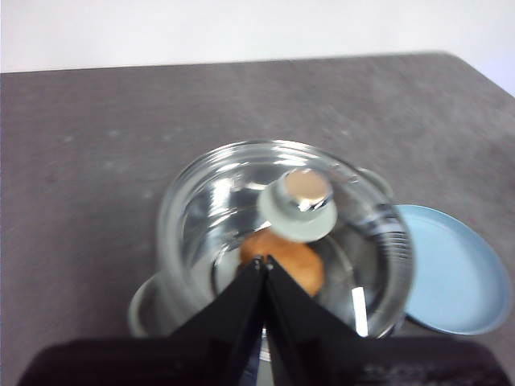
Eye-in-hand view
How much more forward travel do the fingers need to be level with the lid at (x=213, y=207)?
260 mm
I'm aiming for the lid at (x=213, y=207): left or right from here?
left
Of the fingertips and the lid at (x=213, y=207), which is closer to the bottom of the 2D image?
the fingertips
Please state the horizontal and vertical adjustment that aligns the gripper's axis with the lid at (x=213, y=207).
left 56 mm and down 85 mm
